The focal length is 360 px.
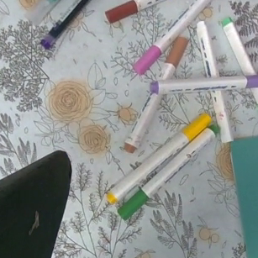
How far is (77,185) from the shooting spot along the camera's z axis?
1.132 feet

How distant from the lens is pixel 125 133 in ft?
1.149

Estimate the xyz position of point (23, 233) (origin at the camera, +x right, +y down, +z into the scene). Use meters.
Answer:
(-0.030, 0.030, 0.109)

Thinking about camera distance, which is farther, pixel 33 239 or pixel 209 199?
pixel 209 199

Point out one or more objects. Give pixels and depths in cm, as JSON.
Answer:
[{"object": "markers", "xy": [186, 87], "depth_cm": 33.3}]

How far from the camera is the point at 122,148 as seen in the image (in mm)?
349

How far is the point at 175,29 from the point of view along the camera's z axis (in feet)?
1.141

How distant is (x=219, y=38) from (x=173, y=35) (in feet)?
0.167

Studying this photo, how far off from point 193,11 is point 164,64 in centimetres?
6.1

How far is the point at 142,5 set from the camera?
1.151 ft

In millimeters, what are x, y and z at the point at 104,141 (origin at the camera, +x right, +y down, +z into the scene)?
(-22, 12, 349)

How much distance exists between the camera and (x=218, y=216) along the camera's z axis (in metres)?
0.348

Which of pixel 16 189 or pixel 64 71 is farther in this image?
pixel 64 71

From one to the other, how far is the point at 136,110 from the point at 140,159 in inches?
1.84

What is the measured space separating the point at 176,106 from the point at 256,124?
0.084 meters

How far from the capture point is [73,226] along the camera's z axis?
342 millimetres

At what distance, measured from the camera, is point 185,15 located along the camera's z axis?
1.146ft
